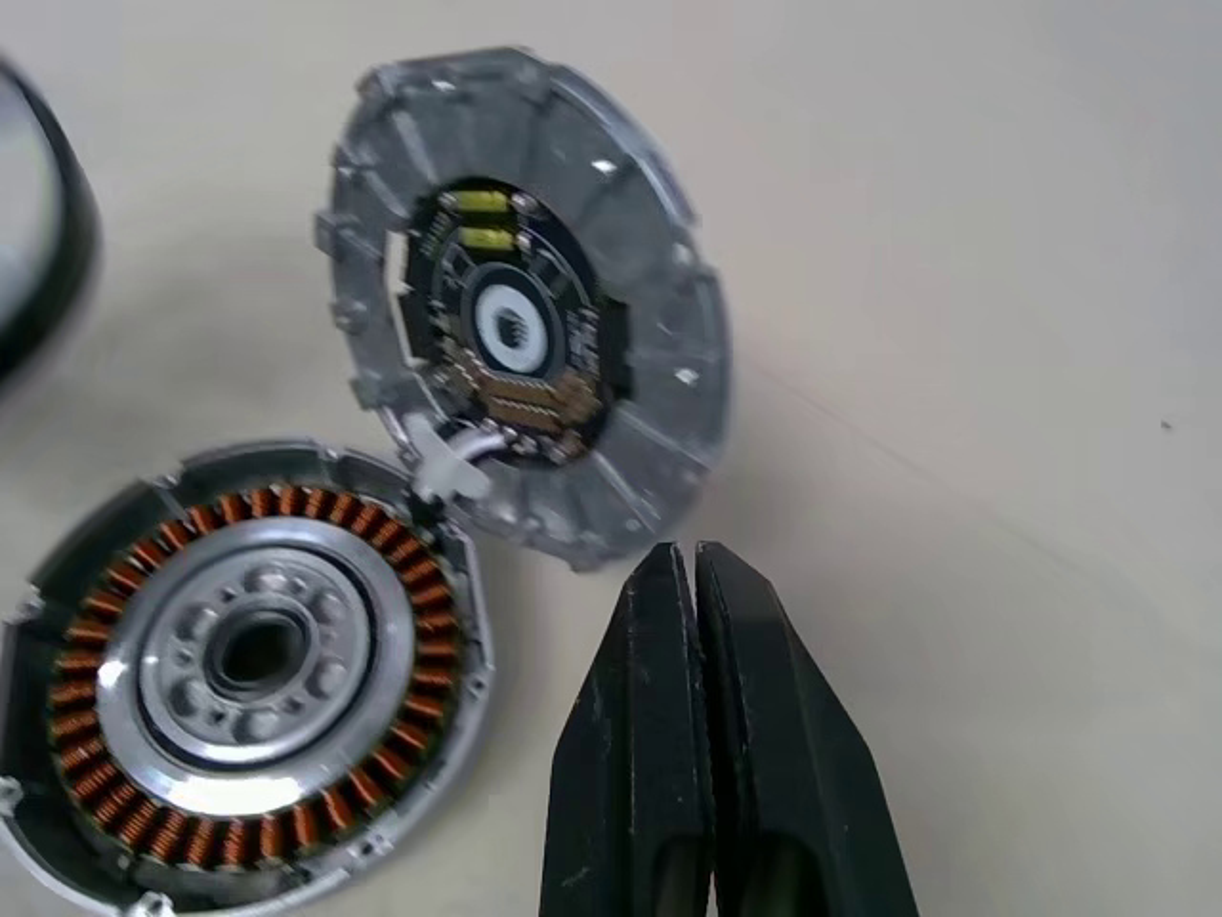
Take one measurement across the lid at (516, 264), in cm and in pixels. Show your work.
True size ≈ 8.0 cm
Edges: (461, 53), (595, 565)
Size in pixels = √((595 − 461)² + (565 − 53)²) = 529 px
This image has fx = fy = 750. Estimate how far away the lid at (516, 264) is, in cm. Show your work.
Depth = focal length × true size ÷ size in pixels = 750 × 8.0 ÷ 529 = 11.3 cm
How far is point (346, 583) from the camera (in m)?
0.145
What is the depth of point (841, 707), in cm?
6.9
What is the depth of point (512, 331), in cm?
12.5
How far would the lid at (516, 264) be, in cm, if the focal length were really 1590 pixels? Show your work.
Depth = focal length × true size ÷ size in pixels = 1590 × 8.0 ÷ 529 = 24.0 cm
